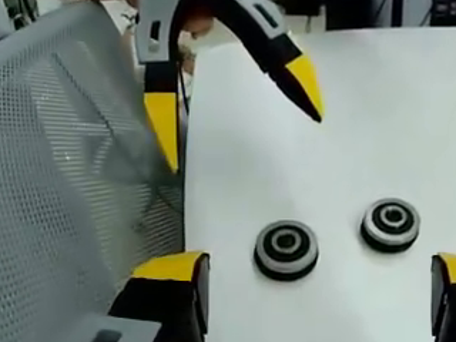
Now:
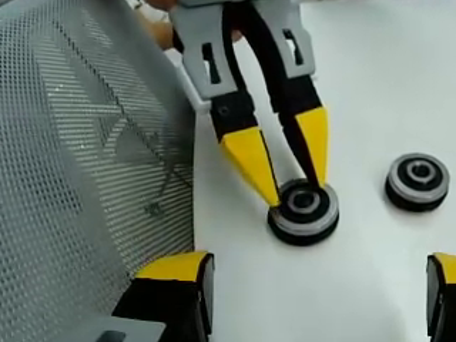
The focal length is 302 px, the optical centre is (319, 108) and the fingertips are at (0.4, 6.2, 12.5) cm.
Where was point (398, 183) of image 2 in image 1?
[372, 227]
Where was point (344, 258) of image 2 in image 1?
[323, 293]
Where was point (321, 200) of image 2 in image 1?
[302, 241]
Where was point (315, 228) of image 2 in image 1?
[296, 266]
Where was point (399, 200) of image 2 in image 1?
[374, 242]
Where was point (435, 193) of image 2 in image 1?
[406, 236]
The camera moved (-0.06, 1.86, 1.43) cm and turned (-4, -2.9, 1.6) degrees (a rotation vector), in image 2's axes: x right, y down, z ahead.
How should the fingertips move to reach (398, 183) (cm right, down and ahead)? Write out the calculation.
In image 1: (372, 227)
Lens distortion: too large to triangulate
Depth by eye ~ 18.3 cm
Right of the camera ~ 5.0 cm
Down from the camera ~ 4.7 cm
From the fingertips = (right, down, depth) - fingertips = (5.0, 4.7, 18.3) - (0.4, 6.2, 12.5) = (4.6, -1.5, 5.8) cm
Between the fingers? no
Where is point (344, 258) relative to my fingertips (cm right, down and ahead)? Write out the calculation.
In image 1: (323, 293)
Lens distortion: too large to triangulate
Depth by eye ~ 16.0 cm
Right of the camera ~ 1.4 cm
Down from the camera ~ 8.7 cm
From the fingertips = (right, down, depth) - fingertips = (1.4, 8.7, 16.0) - (0.4, 6.2, 12.5) = (1.0, 2.5, 3.5) cm
Between the fingers? no
